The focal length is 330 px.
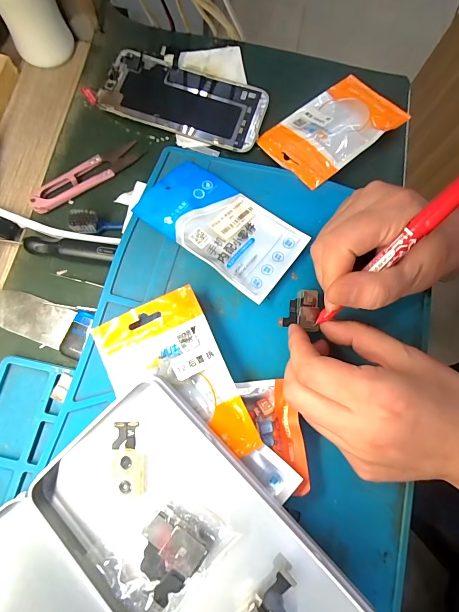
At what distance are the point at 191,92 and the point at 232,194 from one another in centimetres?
11.7

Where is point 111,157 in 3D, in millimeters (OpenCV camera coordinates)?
(-101, -127, 280)

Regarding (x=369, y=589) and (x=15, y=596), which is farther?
(x=369, y=589)

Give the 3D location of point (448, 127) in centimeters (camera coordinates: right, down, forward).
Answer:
(50.3, -40.9, 75.3)

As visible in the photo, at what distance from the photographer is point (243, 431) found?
209 millimetres

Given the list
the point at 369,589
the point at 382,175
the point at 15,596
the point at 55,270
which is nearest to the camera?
the point at 15,596

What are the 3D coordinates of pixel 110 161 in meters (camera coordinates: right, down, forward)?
(-0.101, -0.122, 0.279)

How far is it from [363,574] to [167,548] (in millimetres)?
128

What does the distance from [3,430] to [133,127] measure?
0.260 metres

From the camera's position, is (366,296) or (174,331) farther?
(174,331)

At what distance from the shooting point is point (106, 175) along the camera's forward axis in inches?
10.78

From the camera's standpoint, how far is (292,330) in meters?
0.227

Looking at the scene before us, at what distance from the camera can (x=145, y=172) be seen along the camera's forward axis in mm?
282

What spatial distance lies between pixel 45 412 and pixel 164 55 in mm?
325

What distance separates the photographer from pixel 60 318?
0.246 meters

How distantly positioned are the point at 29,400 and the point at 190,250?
0.502 ft

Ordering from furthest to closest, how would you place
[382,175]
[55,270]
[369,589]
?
[382,175]
[55,270]
[369,589]

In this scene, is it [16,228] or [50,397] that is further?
[16,228]

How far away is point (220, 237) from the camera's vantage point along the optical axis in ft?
0.812

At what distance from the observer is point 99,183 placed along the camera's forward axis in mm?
273

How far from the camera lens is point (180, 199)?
257mm

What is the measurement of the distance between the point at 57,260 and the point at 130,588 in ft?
0.725

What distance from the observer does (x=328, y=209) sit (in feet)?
0.885
